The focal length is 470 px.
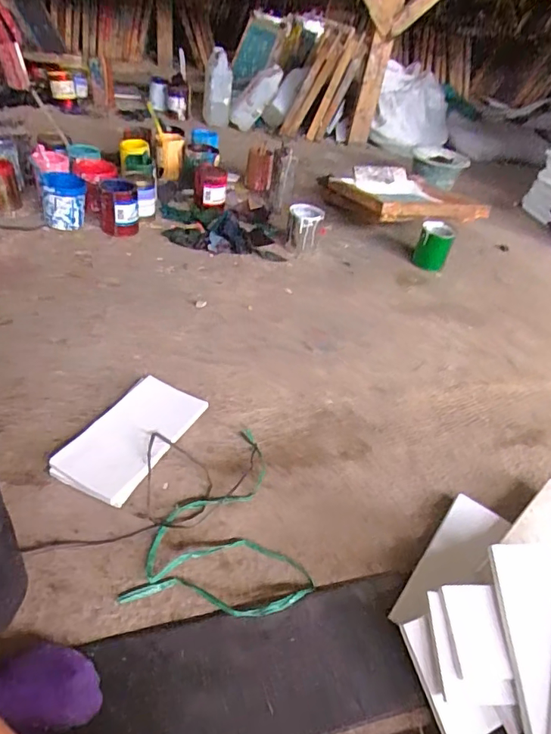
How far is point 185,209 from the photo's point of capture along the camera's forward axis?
5.012ft

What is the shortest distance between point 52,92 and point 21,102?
241mm

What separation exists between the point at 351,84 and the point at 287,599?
2096 mm

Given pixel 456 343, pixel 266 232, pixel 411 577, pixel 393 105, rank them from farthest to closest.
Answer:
pixel 393 105
pixel 266 232
pixel 456 343
pixel 411 577

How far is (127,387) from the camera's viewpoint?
960 millimetres

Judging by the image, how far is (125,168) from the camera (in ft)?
4.772

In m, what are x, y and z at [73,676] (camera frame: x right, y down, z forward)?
(-0.237, 0.361, 0.552)

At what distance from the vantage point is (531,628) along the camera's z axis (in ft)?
1.997

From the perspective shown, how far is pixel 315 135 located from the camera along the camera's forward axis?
7.132 ft

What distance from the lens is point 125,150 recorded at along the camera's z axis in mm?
1458

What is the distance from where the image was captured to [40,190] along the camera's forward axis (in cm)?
124.3

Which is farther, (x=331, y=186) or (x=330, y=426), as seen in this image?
(x=331, y=186)

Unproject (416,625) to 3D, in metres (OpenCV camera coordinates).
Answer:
(0.186, 0.340, 0.622)

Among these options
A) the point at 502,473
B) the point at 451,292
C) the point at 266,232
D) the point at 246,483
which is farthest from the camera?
the point at 266,232

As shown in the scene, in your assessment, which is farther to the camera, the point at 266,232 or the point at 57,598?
the point at 266,232

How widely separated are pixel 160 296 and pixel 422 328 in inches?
26.60

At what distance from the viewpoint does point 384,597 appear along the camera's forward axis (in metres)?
0.688

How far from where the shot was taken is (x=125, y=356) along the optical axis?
102.1cm

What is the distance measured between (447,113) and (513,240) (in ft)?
2.874

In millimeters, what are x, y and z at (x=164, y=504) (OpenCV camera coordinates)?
(-181, 224, 771)

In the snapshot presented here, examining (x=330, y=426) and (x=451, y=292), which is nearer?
(x=330, y=426)

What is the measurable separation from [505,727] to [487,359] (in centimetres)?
78.1

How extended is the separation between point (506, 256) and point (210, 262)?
989mm
